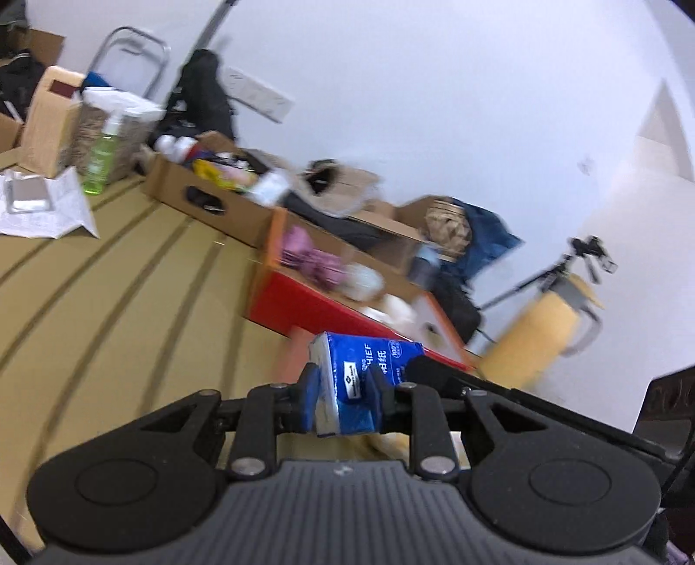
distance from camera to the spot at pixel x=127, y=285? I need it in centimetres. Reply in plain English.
Estimated at 26.7 centimetres.
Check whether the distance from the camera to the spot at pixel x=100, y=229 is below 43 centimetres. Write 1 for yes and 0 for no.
1
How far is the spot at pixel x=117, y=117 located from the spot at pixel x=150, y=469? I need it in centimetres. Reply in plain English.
Close to 43.3 centimetres.
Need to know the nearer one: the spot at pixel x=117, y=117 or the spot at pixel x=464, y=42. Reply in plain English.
The spot at pixel x=117, y=117 is the nearer one.
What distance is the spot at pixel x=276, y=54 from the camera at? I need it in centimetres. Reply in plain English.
79.6 centimetres, roughly.
